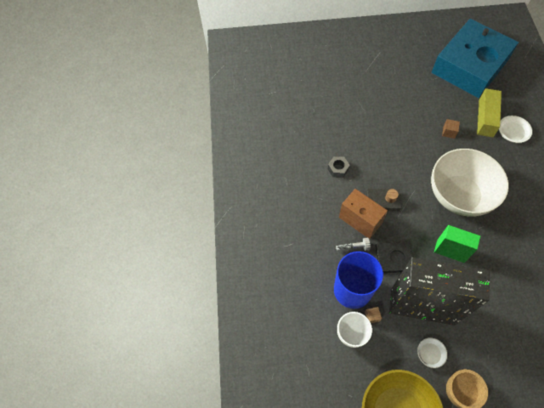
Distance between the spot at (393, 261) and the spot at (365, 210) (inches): 4.4
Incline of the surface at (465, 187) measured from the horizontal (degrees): 0
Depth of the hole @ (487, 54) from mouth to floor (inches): 0.5
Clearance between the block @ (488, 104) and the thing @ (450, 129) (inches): 1.8
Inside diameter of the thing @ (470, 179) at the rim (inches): 5.4
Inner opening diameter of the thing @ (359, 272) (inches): 2.9
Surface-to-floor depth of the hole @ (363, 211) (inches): 0.2
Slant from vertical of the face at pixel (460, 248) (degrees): 1
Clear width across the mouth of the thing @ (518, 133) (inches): 2.4
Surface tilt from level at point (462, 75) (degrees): 89
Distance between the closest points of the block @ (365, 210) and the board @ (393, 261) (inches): 0.7
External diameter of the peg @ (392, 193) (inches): 0.9
